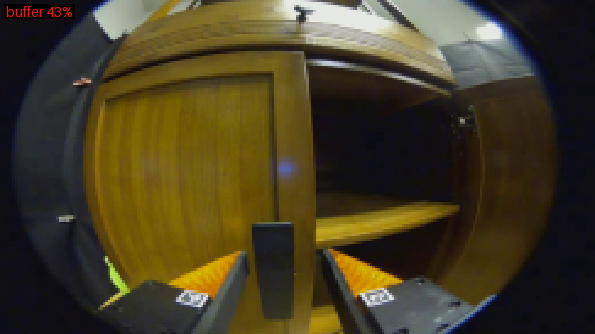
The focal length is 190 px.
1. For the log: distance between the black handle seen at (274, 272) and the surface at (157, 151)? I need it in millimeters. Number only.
169
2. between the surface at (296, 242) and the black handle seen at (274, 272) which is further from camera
surface at (296, 242)
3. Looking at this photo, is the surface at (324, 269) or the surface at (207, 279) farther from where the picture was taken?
surface at (324, 269)
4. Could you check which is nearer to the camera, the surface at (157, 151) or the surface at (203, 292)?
surface at (203, 292)
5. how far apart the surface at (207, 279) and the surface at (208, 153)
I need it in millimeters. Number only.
121
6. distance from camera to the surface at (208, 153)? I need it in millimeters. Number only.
153
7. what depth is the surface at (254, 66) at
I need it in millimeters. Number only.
153
